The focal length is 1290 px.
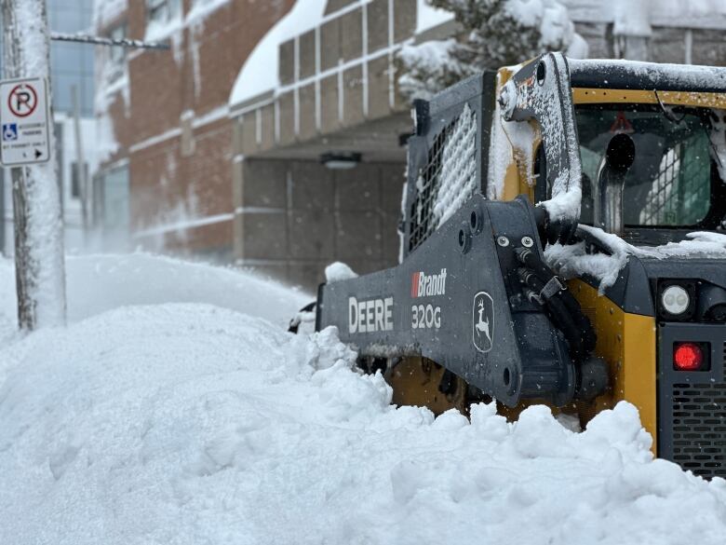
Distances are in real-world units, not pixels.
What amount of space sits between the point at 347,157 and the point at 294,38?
9.01 ft

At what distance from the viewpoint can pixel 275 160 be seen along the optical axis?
27547mm

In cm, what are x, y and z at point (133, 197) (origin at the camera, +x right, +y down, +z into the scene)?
(-647, -210, 3631)

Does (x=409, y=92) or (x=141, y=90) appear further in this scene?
(x=141, y=90)

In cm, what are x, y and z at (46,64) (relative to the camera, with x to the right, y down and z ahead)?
(-300, -196, 1216)

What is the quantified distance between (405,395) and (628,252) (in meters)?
2.69

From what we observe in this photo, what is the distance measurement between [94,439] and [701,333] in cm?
345

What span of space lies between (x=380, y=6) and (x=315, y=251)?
7.03m

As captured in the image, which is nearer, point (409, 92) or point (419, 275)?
point (419, 275)

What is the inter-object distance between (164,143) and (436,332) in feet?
94.3

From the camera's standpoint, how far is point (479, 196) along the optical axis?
5629mm

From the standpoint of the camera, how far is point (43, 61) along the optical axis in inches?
478

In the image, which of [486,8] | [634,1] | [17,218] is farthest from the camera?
[634,1]

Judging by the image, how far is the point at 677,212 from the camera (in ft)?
21.2

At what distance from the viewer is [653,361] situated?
5074 millimetres

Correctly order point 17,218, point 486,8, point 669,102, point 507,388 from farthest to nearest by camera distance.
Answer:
point 486,8, point 17,218, point 669,102, point 507,388

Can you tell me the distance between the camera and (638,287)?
16.6 feet

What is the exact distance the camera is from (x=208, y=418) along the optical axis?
6363 millimetres

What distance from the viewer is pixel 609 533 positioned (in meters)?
4.06

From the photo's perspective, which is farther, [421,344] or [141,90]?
[141,90]

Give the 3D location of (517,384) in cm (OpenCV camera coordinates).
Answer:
(61, 45, 513)

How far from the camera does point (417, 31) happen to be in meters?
20.0

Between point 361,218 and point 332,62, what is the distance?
5154 mm
